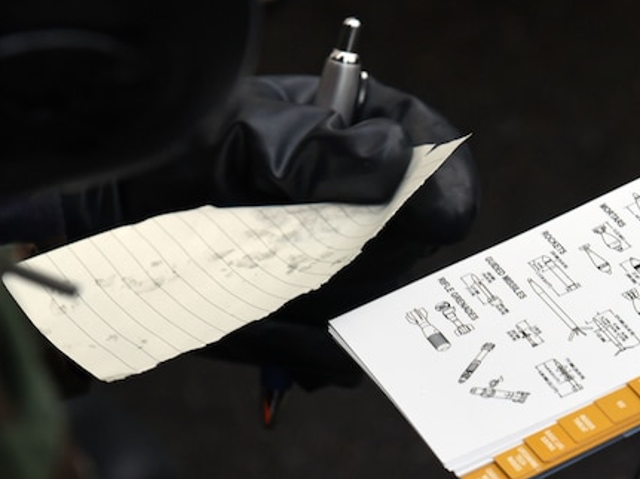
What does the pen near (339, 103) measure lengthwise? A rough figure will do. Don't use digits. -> fifteen centimetres
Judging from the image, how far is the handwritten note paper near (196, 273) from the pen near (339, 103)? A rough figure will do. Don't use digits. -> nine centimetres
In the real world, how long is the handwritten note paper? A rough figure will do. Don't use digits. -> fifteen centimetres
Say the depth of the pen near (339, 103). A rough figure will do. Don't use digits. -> sixty-five centimetres
